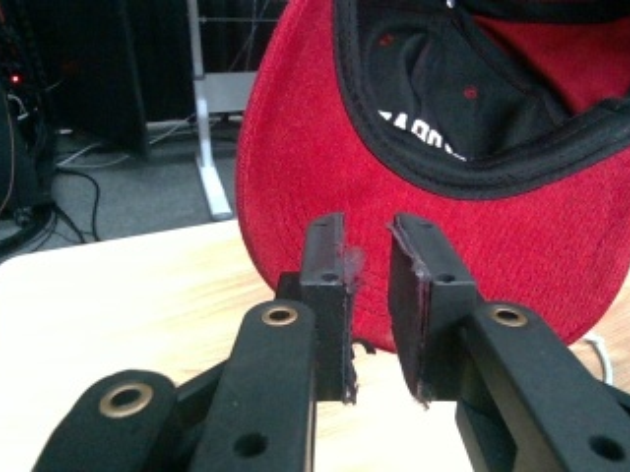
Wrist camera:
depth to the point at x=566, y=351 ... 6.2 cm.
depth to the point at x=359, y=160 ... 17.8 cm.
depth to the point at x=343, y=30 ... 16.4 cm.
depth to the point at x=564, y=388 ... 5.4 cm.
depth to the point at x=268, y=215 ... 15.4 cm.
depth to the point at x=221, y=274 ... 42.9 cm.
